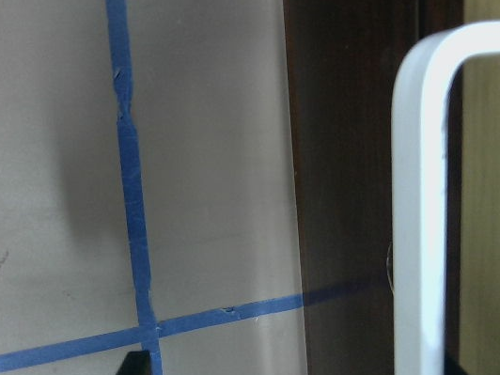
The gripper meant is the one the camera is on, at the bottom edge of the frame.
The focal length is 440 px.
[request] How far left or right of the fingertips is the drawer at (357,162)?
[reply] The lateral move that lines the hand up with the drawer at (357,162) is 3.8 centimetres right.
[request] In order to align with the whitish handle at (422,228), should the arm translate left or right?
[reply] Relative to my fingers, the whitish handle at (422,228) is on my right.
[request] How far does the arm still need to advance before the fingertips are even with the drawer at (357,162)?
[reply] Projected onto the approach axis, the distance from the fingertips to the drawer at (357,162) comes to 4.8 centimetres.
